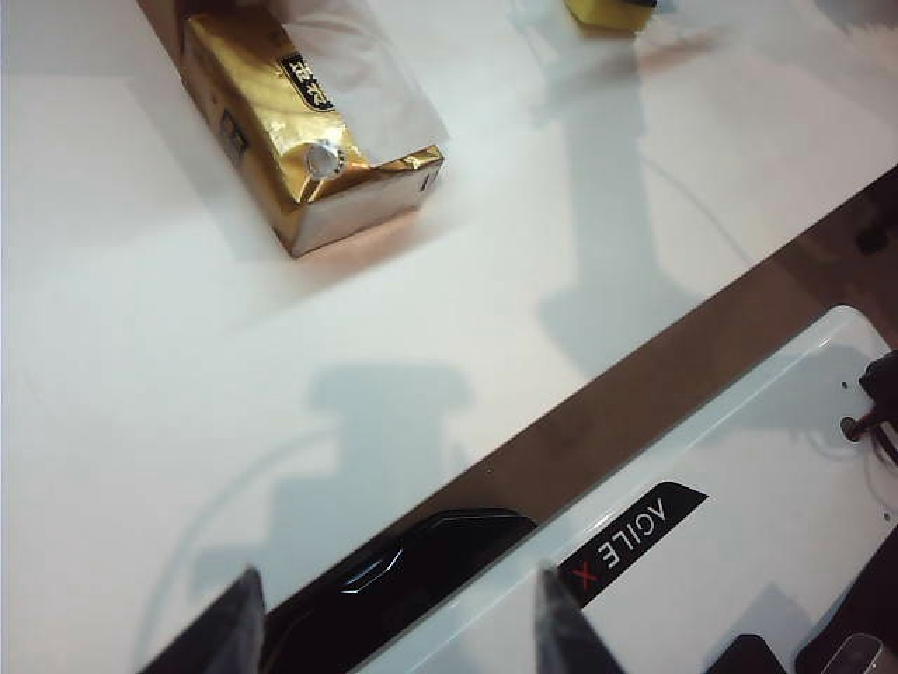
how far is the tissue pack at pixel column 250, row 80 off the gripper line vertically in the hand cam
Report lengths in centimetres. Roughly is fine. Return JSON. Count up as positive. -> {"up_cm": 3}
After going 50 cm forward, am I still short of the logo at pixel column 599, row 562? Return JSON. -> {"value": false}
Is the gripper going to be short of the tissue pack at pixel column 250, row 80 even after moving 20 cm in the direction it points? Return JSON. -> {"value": true}
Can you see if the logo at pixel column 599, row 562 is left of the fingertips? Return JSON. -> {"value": false}
